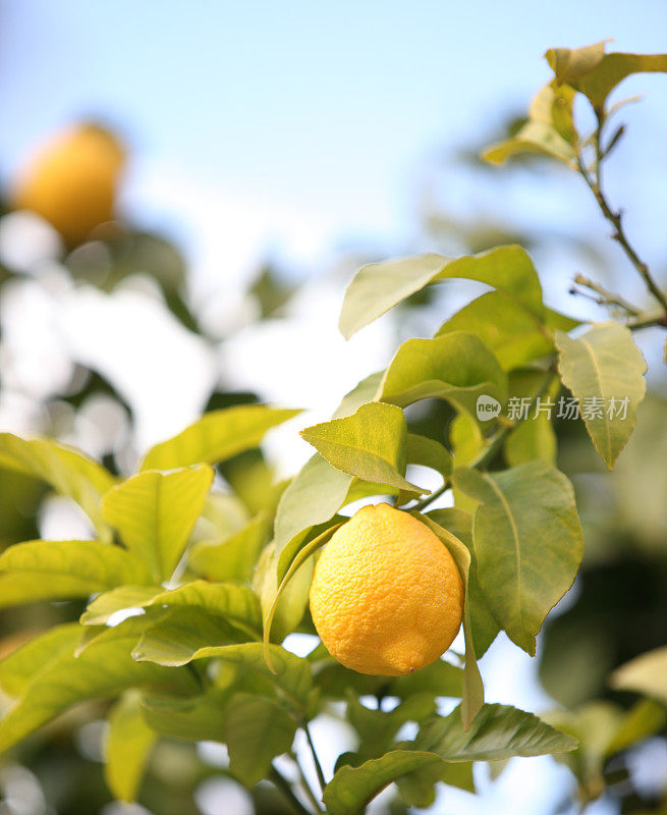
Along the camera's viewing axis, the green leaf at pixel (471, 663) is 22.3 inches out.
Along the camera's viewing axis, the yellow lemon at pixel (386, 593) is 22.7 inches out.
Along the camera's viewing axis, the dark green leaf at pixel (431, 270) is 26.5 inches out.
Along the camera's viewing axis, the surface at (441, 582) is 22.7 inches out.
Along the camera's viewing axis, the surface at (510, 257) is 27.2 inches out.
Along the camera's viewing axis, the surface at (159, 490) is 27.5 inches out.
